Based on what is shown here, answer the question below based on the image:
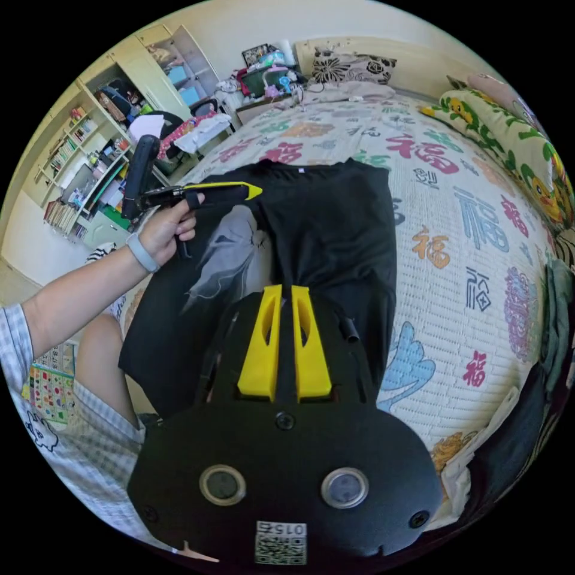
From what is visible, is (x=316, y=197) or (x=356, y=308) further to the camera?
(x=316, y=197)

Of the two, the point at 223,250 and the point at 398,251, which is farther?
the point at 223,250

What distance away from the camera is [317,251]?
10.14 inches

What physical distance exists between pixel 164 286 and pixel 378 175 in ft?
1.834

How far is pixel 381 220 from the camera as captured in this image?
244mm

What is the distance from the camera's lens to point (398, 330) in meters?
0.194

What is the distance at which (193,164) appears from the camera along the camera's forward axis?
1.876 metres

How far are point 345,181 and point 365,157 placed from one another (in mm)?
142

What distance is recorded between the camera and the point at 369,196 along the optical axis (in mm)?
264

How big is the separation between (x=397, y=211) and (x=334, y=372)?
0.318 metres

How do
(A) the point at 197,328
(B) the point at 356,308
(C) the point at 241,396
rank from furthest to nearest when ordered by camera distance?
1. (A) the point at 197,328
2. (B) the point at 356,308
3. (C) the point at 241,396

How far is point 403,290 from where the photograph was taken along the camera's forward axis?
0.683 feet

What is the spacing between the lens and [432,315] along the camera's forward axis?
0.183m

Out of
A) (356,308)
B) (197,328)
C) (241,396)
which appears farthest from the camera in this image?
(197,328)

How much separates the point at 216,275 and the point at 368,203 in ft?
1.038

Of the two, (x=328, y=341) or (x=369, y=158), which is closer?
(x=328, y=341)

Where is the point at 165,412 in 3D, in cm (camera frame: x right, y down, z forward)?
(-25.1, 24.3, 23.1)

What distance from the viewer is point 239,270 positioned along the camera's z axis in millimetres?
294

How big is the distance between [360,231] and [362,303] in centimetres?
12.1

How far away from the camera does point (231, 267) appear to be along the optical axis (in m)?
0.302

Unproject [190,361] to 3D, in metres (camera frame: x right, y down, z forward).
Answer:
(-0.179, 0.124, 0.260)

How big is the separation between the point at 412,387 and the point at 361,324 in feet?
0.373

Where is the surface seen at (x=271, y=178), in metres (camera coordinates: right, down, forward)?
(-0.045, -0.294, 0.374)
